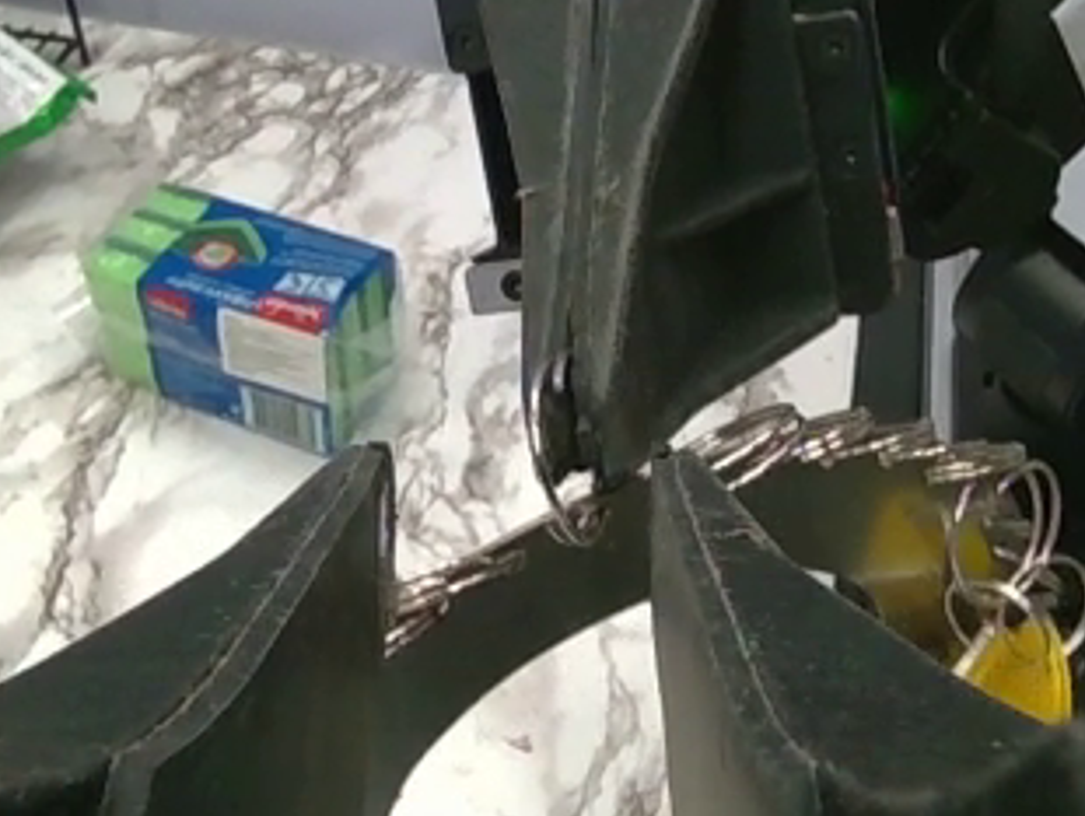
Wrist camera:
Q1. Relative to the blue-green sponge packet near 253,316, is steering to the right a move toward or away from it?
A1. away from

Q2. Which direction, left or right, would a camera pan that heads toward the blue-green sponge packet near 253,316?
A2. left

